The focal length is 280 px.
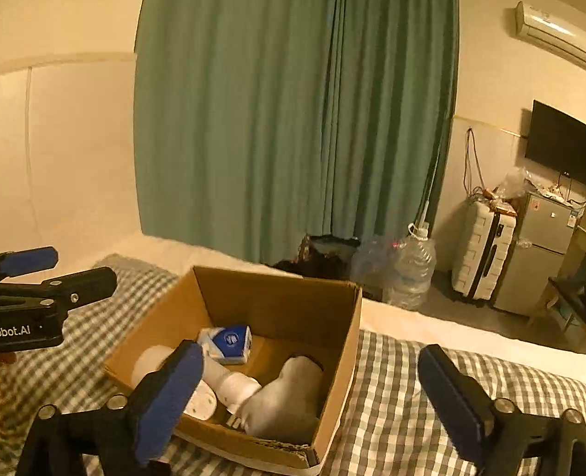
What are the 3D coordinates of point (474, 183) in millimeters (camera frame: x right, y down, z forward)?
(1267, -415, 1694)

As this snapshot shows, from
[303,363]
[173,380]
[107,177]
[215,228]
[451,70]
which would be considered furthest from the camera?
[451,70]

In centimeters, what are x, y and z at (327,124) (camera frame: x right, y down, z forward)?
(25.0, -86.0, 202.3)

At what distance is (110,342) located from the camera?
0.350m

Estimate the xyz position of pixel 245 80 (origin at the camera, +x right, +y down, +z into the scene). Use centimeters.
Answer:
(-22.7, -72.9, 115.4)

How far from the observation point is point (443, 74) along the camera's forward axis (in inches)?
63.64

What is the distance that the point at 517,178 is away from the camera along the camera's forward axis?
57.18 inches

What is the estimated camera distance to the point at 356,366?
1.062 feet

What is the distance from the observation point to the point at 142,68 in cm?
66.0

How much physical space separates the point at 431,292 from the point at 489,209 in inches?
26.34

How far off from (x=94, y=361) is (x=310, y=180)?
191.7cm

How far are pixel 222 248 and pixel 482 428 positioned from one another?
129.9cm

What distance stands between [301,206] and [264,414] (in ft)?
6.007

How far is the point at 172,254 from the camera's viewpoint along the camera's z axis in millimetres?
727

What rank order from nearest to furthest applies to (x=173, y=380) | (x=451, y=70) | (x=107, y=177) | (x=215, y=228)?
(x=173, y=380) < (x=107, y=177) < (x=215, y=228) < (x=451, y=70)

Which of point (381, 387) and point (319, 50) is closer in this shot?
point (381, 387)

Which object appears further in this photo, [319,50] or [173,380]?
[319,50]

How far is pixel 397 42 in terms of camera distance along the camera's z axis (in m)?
1.664

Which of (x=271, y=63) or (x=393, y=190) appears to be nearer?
(x=271, y=63)

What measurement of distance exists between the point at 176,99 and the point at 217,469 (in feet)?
3.457

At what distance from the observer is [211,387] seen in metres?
0.278

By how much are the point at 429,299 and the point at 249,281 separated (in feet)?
5.253

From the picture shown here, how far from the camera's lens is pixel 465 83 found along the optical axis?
4.974 ft
